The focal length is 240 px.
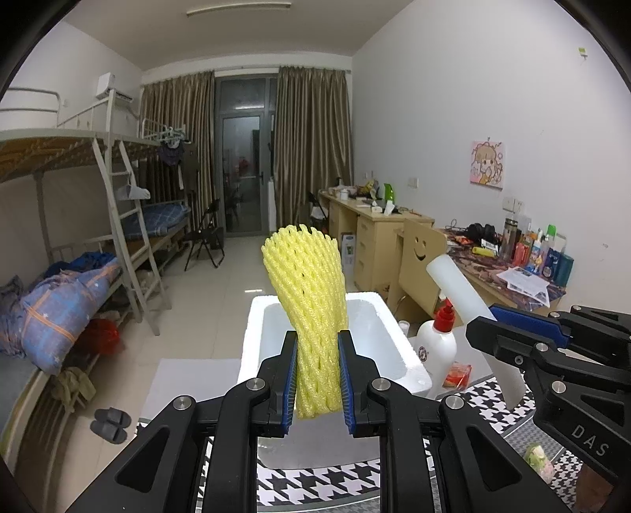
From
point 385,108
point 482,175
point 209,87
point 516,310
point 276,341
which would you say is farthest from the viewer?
point 209,87

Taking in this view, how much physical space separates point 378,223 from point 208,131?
2.876 meters

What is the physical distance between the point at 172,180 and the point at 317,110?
94.52 inches

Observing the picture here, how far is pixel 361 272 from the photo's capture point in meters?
2.104

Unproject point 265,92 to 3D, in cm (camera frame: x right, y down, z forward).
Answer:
(-80.1, -280.0, 291.6)

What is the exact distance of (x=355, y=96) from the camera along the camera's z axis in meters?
2.949

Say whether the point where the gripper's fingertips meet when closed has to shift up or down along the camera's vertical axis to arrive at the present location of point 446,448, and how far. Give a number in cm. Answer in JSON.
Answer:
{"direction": "down", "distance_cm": 1.8}

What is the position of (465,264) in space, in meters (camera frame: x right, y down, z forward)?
(0.634, -0.045, 0.903)

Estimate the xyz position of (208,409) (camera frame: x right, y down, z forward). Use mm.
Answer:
(-38, 46, 68)

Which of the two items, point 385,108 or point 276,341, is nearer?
point 276,341

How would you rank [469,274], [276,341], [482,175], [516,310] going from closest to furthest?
1. [516,310]
2. [276,341]
3. [469,274]
4. [482,175]

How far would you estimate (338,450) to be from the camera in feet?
0.705

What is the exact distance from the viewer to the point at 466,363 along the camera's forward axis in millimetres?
401

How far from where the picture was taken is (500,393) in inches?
12.44

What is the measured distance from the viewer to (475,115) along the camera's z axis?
1.130 m

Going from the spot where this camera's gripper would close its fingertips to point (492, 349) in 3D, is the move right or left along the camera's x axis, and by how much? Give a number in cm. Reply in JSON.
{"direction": "right", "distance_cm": 9.0}

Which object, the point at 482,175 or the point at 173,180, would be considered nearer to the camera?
the point at 482,175

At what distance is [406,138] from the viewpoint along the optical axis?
79.39 inches

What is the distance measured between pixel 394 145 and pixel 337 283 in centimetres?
265.8

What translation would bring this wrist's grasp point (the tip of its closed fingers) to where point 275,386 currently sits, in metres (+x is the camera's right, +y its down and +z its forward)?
(-0.015, 0.005, -0.050)

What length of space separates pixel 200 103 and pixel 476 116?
3457mm

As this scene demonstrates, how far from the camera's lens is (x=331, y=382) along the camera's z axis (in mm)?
102

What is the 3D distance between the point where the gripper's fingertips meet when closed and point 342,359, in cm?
3.4

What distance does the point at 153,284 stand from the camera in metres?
1.603

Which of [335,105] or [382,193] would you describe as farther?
[335,105]

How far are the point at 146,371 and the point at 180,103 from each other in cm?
356.4

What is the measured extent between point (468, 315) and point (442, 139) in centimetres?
201.2
